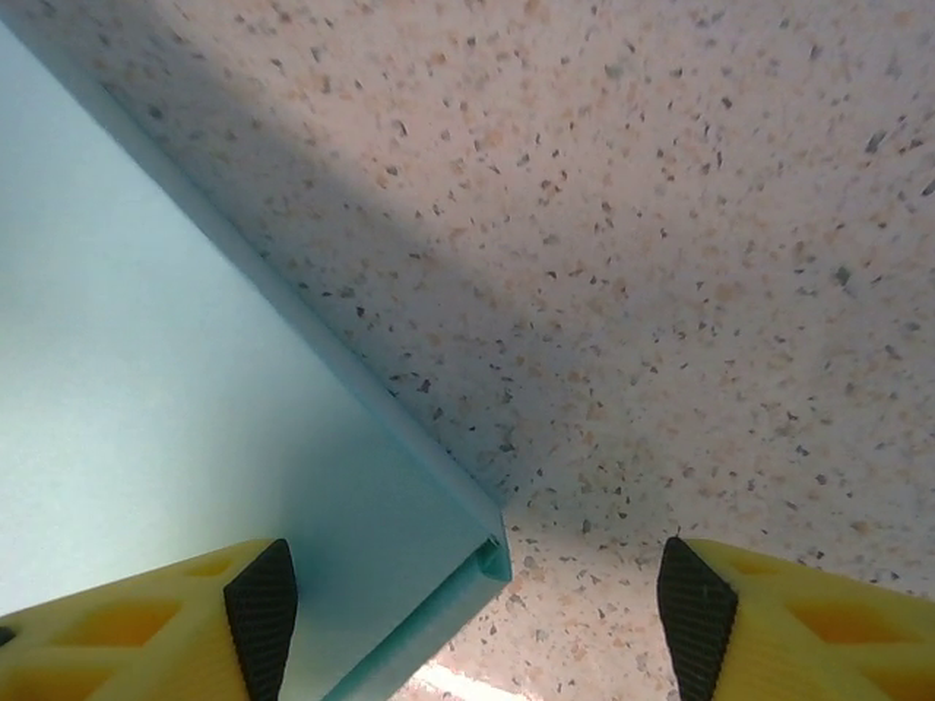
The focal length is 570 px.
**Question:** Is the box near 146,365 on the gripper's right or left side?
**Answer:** left

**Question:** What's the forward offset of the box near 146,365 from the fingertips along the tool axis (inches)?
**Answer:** Roughly 0.7in ahead of the tips.

